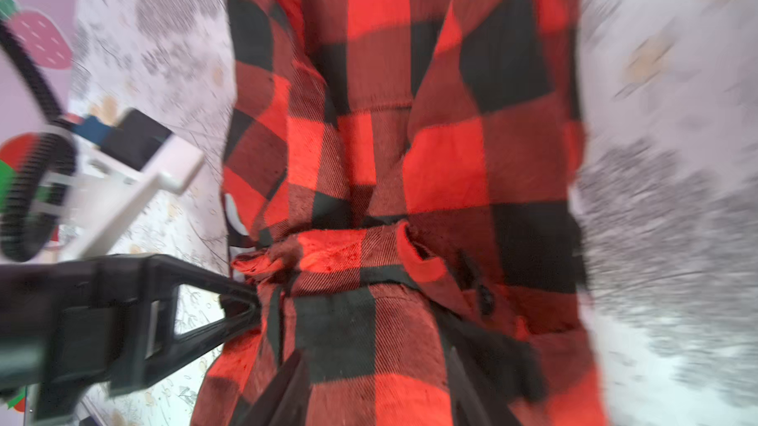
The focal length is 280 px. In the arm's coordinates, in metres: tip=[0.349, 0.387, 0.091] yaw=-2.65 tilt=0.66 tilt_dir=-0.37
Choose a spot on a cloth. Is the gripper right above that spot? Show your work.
Cloth: at (387, 226)
Where the gripper would land: (433, 301)
Gap right in the picture ~ -0.012 m
Gap up in the picture ~ 0.041 m
Picture right, in the arm's axes = (cos(yaw), sin(yaw)) = (cos(-2.65), sin(-2.65)) = (-0.882, -0.472)
Picture up, in the arm's axes = (-sin(yaw), cos(yaw)) = (0.472, -0.882)
Move = gap right * picture right + gap up * picture up = -0.012 * (-0.882, -0.472) + 0.041 * (0.472, -0.882) = (0.030, -0.030) m
New position = tip + move = (0.349, 0.387) + (0.030, -0.030) = (0.379, 0.357) m
Distance to move = sqrt(0.030**2 + (-0.030)**2) = 0.042 m
Lined up (within 0.02 m)? 0.042 >= 0.02, so no
